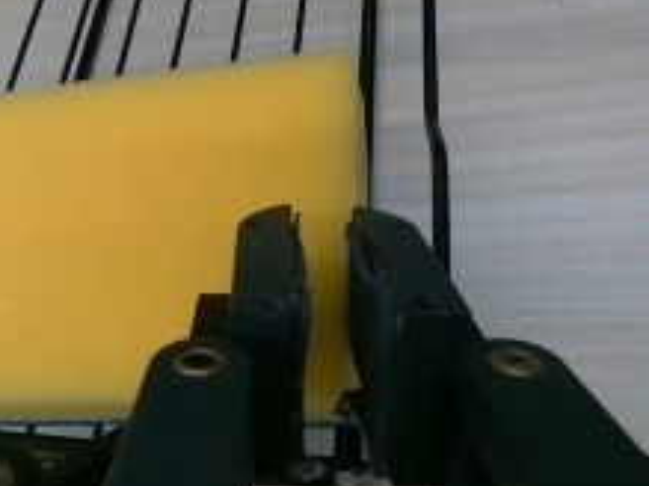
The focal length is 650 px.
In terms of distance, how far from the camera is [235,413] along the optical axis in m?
0.064

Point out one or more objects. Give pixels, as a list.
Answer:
- black wire basket (434,146)
- yellow sponge (84,235)

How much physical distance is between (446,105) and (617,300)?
0.247 feet

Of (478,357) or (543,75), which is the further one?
(543,75)

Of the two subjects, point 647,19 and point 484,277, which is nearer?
point 484,277

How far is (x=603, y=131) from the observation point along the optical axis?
0.191 m

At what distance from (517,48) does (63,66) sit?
0.526 feet

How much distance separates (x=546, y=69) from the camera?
0.666ft

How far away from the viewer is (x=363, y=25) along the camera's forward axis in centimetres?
21.8

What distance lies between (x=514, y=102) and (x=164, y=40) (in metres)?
0.126

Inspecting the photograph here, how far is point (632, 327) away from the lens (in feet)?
0.547

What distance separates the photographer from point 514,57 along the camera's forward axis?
20.7 cm

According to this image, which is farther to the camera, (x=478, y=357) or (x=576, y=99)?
(x=576, y=99)

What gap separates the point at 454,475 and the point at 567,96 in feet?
0.492

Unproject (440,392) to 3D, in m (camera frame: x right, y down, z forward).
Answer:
(0.014, 0.018, 0.080)

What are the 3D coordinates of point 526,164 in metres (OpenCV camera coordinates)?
(0.057, -0.023, 0.190)

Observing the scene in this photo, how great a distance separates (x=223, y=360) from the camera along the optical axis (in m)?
0.071

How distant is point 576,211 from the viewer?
182 millimetres
